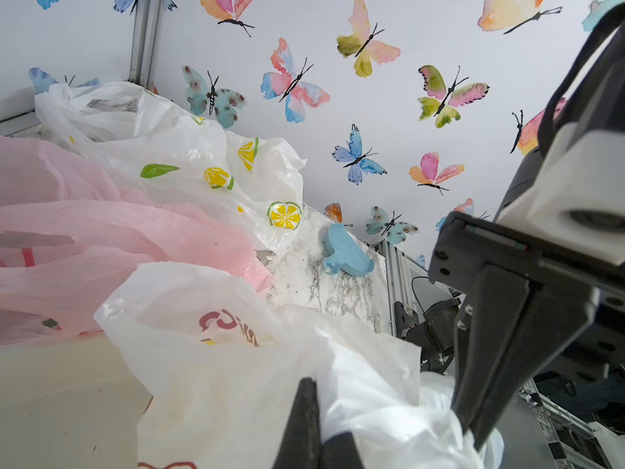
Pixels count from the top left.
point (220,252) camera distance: 11.5 inches
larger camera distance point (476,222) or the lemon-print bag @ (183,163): the lemon-print bag @ (183,163)
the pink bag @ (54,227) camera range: 7.4 inches
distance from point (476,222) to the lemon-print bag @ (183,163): 15.6 inches
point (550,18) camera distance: 18.7 inches
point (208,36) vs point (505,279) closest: point (505,279)
